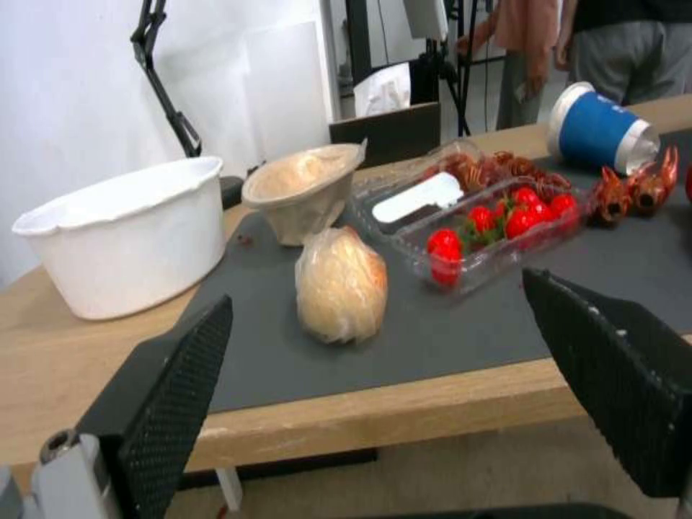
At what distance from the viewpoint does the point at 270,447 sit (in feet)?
0.760

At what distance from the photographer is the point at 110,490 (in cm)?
6.6

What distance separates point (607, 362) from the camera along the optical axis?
0.080 meters

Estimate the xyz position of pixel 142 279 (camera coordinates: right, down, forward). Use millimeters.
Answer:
(-217, 11, 373)

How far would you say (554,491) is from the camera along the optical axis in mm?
995

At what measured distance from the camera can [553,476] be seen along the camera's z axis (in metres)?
1.031

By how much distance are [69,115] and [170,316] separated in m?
0.675

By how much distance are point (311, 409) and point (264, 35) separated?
646 mm

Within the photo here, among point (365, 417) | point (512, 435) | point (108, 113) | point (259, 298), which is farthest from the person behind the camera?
point (512, 435)

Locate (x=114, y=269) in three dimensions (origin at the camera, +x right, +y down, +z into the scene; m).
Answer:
(-0.237, 0.003, 0.357)

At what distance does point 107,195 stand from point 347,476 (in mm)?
940

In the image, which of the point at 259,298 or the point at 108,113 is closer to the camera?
the point at 259,298

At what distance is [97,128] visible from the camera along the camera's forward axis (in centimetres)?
79.8

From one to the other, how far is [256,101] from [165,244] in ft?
1.482

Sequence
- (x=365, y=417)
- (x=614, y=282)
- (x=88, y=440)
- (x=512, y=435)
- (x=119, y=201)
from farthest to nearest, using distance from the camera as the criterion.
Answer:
(x=512, y=435)
(x=119, y=201)
(x=614, y=282)
(x=365, y=417)
(x=88, y=440)

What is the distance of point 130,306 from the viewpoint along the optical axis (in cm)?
37.9

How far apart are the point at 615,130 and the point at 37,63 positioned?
1.083 m

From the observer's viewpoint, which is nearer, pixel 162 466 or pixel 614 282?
pixel 162 466

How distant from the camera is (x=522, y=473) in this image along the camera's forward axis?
1.053 m

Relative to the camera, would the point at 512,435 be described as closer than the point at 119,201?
No

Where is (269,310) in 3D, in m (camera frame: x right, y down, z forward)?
(-0.074, 0.033, 0.345)

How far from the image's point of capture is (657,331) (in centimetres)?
7.8

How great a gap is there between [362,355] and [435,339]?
0.186ft
